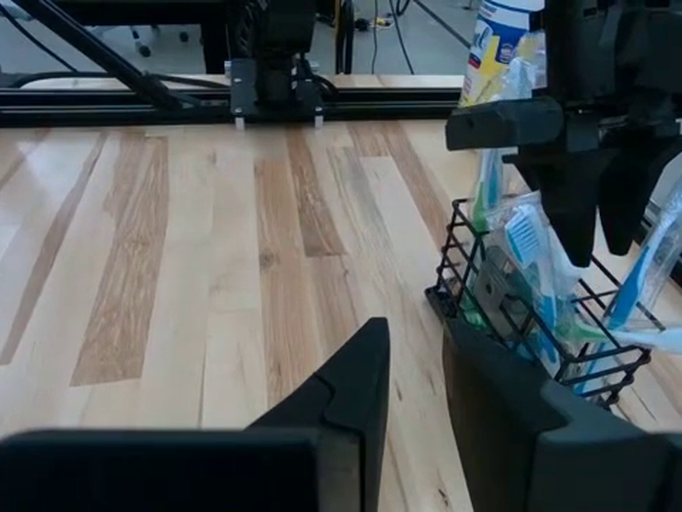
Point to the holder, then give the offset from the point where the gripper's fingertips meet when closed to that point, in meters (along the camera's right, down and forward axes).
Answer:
(529,327), offset (0.097, 0.025, 0.166)

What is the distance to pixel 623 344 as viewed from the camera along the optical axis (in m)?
0.249

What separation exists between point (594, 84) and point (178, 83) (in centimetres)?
64.6

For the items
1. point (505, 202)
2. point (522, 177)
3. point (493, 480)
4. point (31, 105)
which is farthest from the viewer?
point (31, 105)

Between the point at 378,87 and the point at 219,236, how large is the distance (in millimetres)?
405

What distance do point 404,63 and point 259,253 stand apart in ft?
10.196

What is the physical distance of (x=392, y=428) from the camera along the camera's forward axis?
0.313 m

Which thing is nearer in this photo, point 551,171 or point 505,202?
point 551,171

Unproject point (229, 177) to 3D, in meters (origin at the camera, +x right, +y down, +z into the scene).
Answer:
(-0.128, -0.091, 0.544)

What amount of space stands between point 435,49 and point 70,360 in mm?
3696

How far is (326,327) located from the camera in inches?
14.91

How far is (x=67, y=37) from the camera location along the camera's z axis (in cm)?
54.6

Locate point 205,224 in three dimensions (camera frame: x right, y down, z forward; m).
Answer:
(-0.136, -0.032, 0.475)

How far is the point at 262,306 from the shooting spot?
0.394 meters

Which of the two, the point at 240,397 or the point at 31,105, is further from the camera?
the point at 31,105

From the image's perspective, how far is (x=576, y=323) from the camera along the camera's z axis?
0.869 feet

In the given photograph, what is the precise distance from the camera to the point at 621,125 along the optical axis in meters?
0.236

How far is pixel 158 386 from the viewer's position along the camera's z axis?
33.3 centimetres
